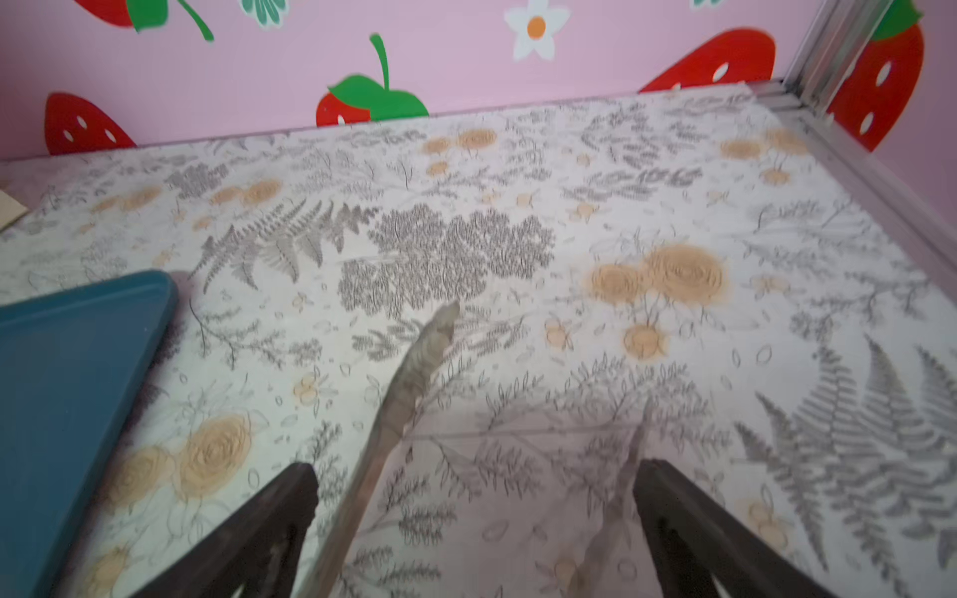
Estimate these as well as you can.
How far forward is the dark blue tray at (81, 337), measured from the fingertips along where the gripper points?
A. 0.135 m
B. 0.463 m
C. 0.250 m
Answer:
A.
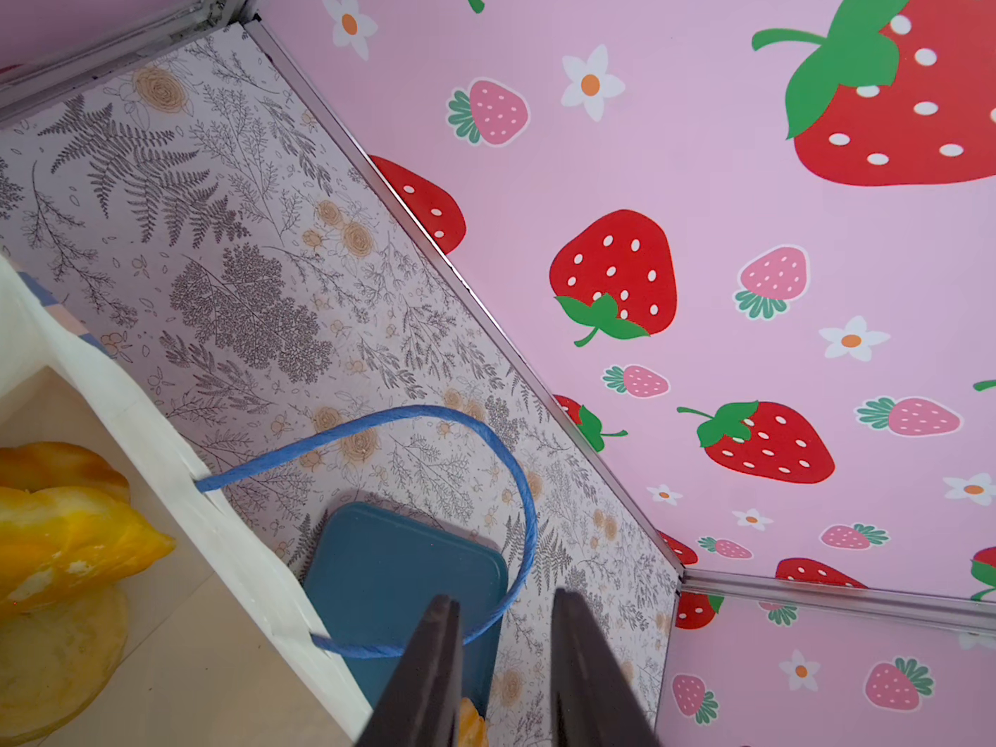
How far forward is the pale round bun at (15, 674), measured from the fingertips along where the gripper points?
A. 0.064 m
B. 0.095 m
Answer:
B.
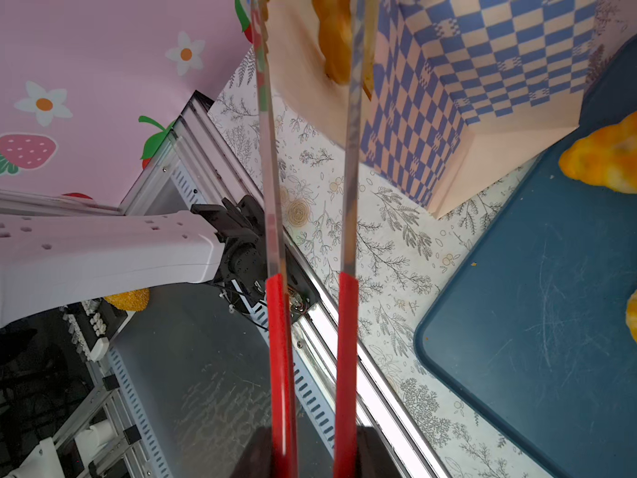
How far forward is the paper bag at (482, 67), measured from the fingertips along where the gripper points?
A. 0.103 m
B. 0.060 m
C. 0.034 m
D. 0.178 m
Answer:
D.
